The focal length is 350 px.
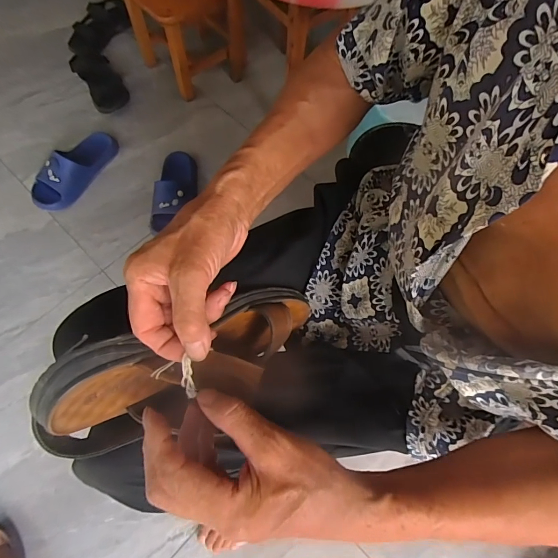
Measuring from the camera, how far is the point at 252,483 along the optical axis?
231 millimetres

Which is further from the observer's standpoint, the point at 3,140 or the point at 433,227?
the point at 3,140

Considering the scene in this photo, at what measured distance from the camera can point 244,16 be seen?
110.6 centimetres

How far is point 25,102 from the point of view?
1.163 metres

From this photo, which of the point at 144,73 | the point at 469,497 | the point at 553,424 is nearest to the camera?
the point at 553,424

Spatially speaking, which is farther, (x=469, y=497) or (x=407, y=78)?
(x=407, y=78)

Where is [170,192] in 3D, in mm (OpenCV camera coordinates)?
(-286, -228, 926)

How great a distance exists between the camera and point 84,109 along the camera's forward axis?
1.136 metres

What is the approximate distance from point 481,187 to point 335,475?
219 millimetres

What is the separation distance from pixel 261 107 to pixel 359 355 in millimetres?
1061

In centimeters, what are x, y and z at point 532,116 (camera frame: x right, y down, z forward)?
(13.9, -8.9, 19.3)

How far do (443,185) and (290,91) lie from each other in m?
0.174

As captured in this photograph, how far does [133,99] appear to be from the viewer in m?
1.172

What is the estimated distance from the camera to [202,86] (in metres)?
1.163

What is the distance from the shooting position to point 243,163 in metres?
0.300

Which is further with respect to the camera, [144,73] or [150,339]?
[144,73]

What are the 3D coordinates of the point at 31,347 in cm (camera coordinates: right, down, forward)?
(-59.8, 16.5, 84.9)

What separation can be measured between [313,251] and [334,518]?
272 mm

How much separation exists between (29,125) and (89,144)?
0.286 meters

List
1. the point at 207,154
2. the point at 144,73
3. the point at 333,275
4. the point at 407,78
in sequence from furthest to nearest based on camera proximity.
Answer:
1. the point at 144,73
2. the point at 207,154
3. the point at 333,275
4. the point at 407,78

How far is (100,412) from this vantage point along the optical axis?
31.7 cm

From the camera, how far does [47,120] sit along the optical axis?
1.116 metres

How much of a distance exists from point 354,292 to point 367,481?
0.685 feet
